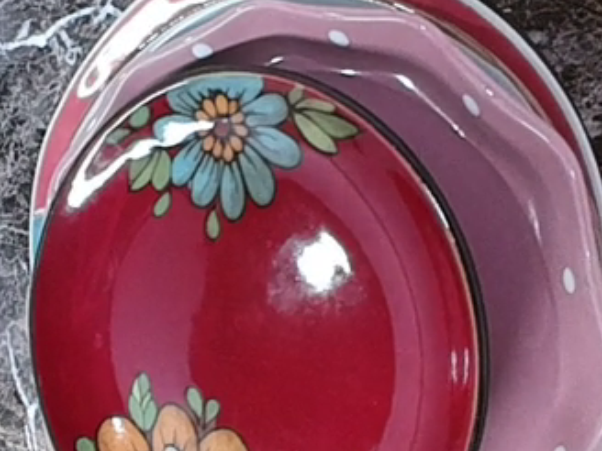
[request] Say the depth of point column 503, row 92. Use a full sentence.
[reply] Seen from the camera, point column 503, row 92 lies at a depth of 137 millimetres.
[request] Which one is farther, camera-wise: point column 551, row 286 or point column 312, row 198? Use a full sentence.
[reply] Between point column 551, row 286 and point column 312, row 198, the one lying at greater depth is point column 312, row 198.
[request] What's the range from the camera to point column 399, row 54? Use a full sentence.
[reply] Point column 399, row 54 lies at roughly 151 millimetres from the camera.
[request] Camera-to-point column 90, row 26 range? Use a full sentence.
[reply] The distance between the camera and point column 90, row 26 comes out to 273 millimetres.
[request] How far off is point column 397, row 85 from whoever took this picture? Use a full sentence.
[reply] The picture puts point column 397, row 85 at a depth of 154 millimetres.
